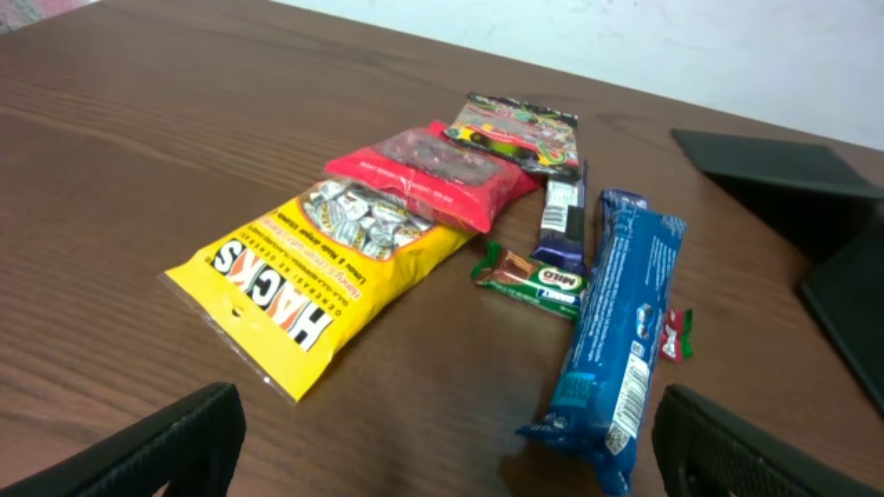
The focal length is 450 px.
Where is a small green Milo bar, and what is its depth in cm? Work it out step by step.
Position in the image: (547, 287)
Edges: (522, 299), (537, 261)
Span in the image = sqrt((537 - 522)**2 + (299 - 261)**2) = 41 px
True span ~ 2.7 cm
Distance from the camera = focal length * true span / span in the image = 450 * 2.7 / 41 = 29.6 cm
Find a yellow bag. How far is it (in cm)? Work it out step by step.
Position in the image: (290, 283)
Edges: (231, 337), (379, 196)
Span in the image = sqrt((379 - 231)**2 + (337 - 196)**2) = 204 px
True span ~ 11.8 cm
Distance from the camera = focal length * true span / span in the image = 450 * 11.8 / 204 = 26.0 cm
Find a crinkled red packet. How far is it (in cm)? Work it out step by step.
Position in the image: (677, 349)
Edges: (676, 309), (676, 362)
Span in the image = 362 - 309 = 53 px
True span ~ 3.5 cm
Distance from the camera = focal length * true span / span in the image = 450 * 3.5 / 53 = 29.7 cm
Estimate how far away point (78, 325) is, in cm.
23.9
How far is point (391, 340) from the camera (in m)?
0.260
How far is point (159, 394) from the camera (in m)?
0.220
